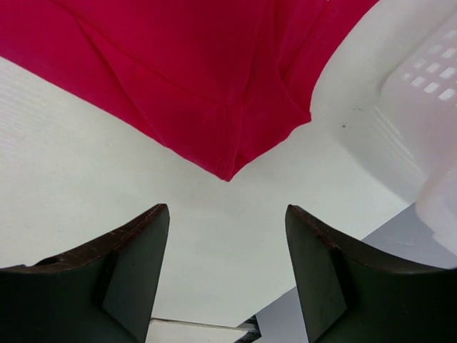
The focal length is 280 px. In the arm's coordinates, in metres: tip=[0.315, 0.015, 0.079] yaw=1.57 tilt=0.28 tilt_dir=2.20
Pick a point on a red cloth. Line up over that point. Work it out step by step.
Red cloth: at (215, 78)
Where the gripper would land: (207, 148)
Gap right in the image ≈ 0.008 m
Gap up in the image ≈ 0.046 m
Image right, in the arm's axes = (cos(yaw), sin(yaw)) = (cos(1.57), sin(1.57)) = (0.001, 1.000)
Image up, in the arm's axes = (-sin(yaw), cos(yaw)) = (-1.000, 0.001)
Move = gap right × image right + gap up × image up = 0.008 × (0.001, 1.000) + 0.046 × (-1.000, 0.001) = (-0.046, 0.008) m
New position = tip + move = (0.315, 0.015) + (-0.046, 0.008) = (0.269, 0.023) m
Distance to move = √((-0.046)² + 0.008²) = 0.047 m
Lined up already (within 0.02 m)? 0.047 ≥ 0.02, so no
